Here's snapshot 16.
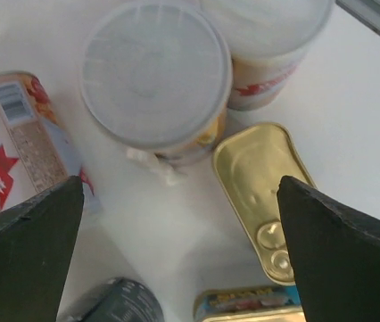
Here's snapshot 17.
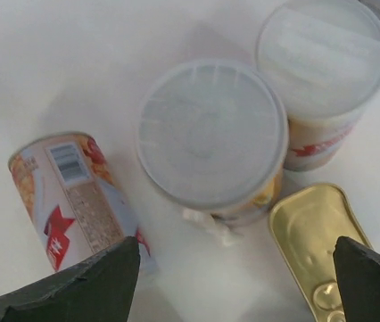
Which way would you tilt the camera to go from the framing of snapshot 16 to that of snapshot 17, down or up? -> up
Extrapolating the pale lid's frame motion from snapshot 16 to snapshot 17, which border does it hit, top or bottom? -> bottom
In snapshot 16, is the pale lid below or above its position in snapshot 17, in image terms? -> above
